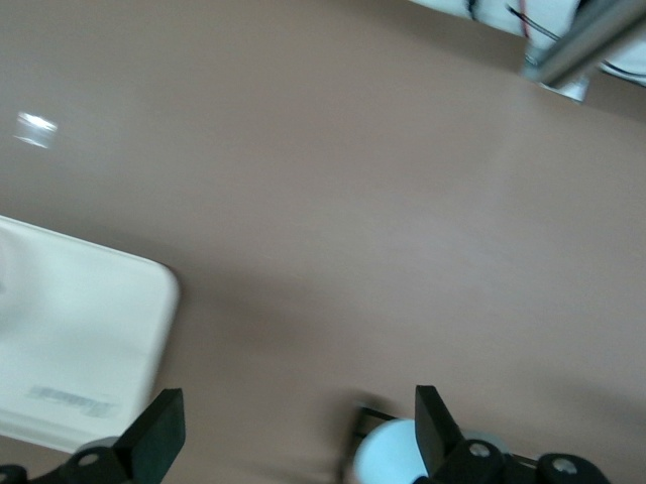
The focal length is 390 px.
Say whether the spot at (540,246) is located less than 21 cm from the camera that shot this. No
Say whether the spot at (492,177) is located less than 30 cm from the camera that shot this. No
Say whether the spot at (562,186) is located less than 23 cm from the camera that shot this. No
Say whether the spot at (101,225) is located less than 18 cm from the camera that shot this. No
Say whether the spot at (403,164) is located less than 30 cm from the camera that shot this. No
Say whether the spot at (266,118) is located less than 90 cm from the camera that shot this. Yes
